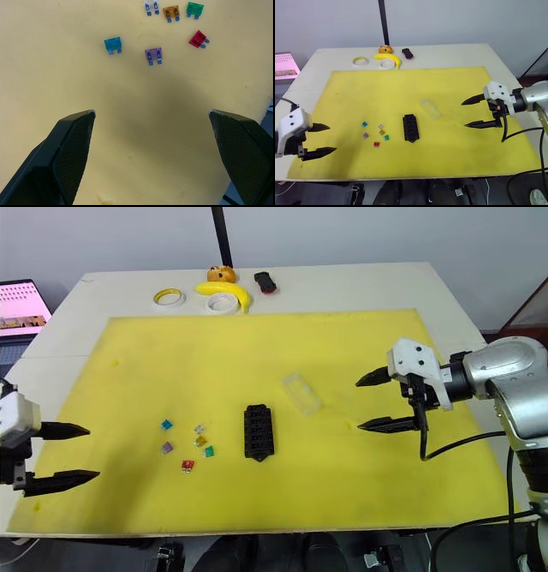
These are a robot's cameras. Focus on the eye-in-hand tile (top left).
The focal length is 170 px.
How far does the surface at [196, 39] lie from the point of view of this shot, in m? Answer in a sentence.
The estimated depth of the surface at [196, 39] from the camera is 0.190 m.
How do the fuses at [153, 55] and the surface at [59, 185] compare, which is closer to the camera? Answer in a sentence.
The nearer to the camera, of the fuses at [153, 55] and the surface at [59, 185], is the surface at [59, 185].
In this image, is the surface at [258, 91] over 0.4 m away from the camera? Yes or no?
No.
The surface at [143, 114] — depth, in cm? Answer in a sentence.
In camera coordinates, the surface at [143, 114] has a depth of 17.3 cm.
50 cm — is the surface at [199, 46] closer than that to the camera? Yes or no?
Yes.
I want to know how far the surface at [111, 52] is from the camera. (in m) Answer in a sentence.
The z-distance from the camera to the surface at [111, 52] is 0.191 m.
